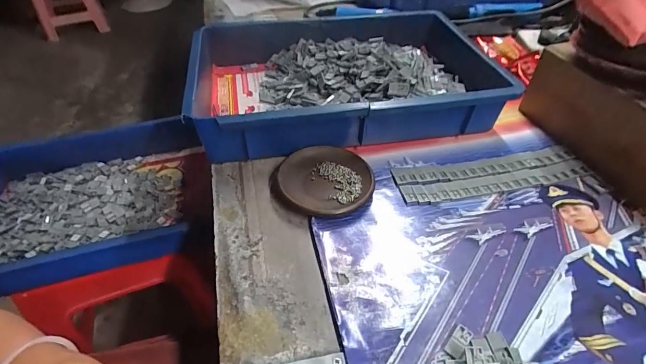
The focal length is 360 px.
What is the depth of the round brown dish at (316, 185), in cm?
43.3
